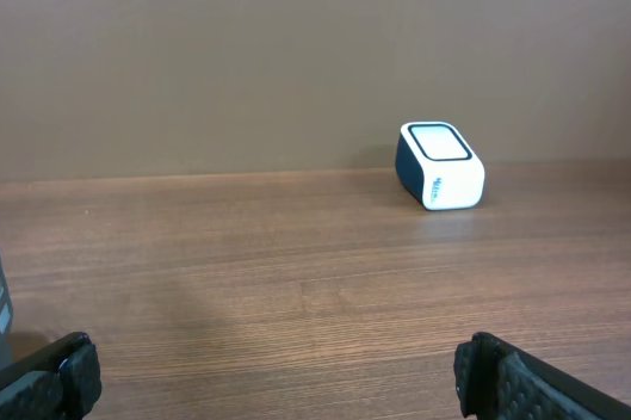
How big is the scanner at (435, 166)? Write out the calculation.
Real size ≈ 11.9 cm
Edges: (395, 166), (483, 166)
Size in pixels = 483 - 395 = 88 px
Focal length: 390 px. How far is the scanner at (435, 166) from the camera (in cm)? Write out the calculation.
Distance = focal length * real size / size in pixels = 390 * 11.9 / 88 = 52.7 cm
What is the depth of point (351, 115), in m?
0.61
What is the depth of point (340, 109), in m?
0.60
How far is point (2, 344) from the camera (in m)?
0.27
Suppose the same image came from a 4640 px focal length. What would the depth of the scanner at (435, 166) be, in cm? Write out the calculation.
Distance = focal length * real size / size in pixels = 4640 * 11.9 / 88 = 627.5 cm
